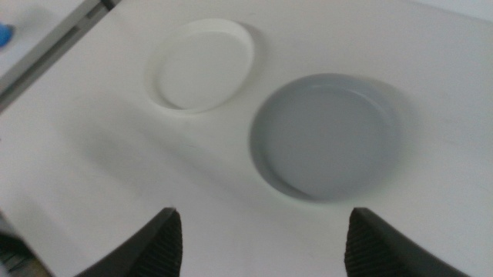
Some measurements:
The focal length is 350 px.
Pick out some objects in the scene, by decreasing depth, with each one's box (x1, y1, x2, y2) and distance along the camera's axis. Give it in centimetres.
white plate: [145, 18, 254, 112], 56.4 cm
white plate: [250, 74, 399, 200], 43.5 cm

